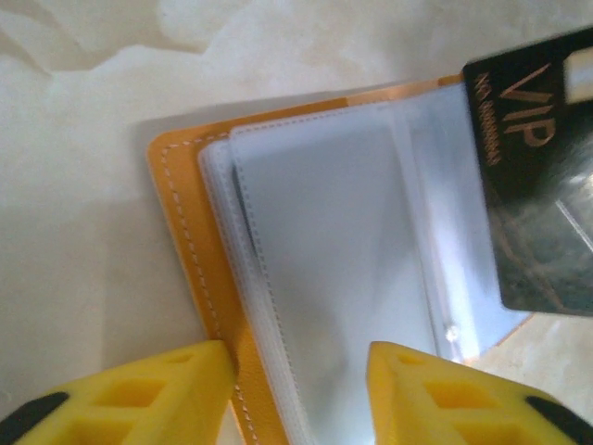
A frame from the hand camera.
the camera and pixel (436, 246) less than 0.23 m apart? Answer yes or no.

yes

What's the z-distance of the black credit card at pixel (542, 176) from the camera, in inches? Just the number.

4.0

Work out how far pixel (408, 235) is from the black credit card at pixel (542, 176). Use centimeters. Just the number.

4.0

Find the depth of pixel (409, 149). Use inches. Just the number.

4.5

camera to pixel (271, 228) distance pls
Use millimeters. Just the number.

89

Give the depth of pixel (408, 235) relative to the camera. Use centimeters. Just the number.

11.4

